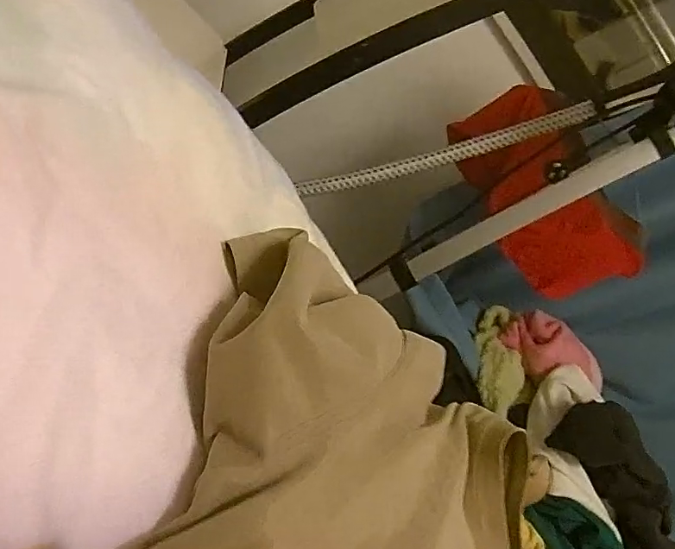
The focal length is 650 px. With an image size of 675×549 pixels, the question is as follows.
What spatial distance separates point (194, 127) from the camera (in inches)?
14.17

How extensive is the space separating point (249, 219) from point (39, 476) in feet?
0.673

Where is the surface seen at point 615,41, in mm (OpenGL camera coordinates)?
(673, 598, -1408)

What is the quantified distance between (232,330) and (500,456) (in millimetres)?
231

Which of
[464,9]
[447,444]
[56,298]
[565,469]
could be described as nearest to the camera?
[56,298]

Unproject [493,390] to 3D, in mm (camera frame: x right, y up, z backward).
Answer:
(288, -207, -1152)

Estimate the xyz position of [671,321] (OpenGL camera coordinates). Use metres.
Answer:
(0.769, -0.076, -1.343)

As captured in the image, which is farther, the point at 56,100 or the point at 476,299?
the point at 476,299

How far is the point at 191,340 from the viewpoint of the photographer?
285mm

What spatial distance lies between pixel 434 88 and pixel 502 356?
62.8cm

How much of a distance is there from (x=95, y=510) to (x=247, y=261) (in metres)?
0.147

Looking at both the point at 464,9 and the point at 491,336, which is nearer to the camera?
the point at 464,9

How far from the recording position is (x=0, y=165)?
0.758ft

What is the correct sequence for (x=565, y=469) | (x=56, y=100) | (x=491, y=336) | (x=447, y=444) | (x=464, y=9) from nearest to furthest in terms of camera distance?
(x=56, y=100) < (x=447, y=444) < (x=464, y=9) < (x=565, y=469) < (x=491, y=336)

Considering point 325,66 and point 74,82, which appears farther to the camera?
point 325,66

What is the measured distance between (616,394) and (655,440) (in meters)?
0.160

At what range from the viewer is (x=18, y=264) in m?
0.220

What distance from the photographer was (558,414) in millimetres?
1100

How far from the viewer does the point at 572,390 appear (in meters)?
1.119

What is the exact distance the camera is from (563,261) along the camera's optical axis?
102.9 cm

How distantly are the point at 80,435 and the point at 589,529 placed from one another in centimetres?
104.5

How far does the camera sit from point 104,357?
0.784 feet

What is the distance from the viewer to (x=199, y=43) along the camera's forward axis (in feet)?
3.644
